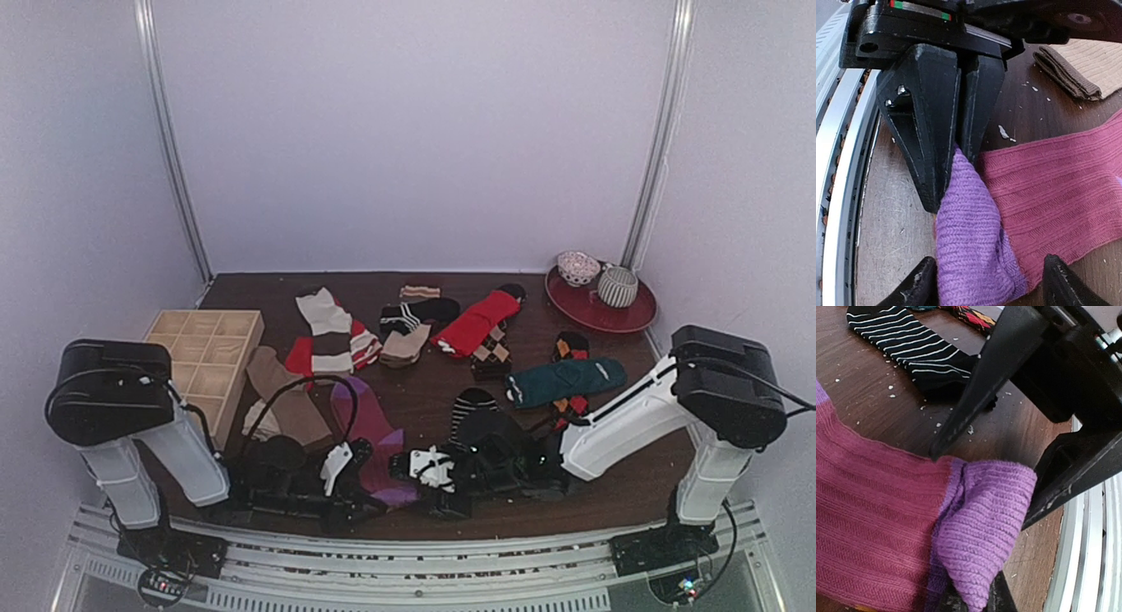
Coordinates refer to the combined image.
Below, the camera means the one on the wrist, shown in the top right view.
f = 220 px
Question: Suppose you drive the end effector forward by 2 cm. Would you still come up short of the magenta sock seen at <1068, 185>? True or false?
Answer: True.

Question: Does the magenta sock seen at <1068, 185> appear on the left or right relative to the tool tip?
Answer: Right.

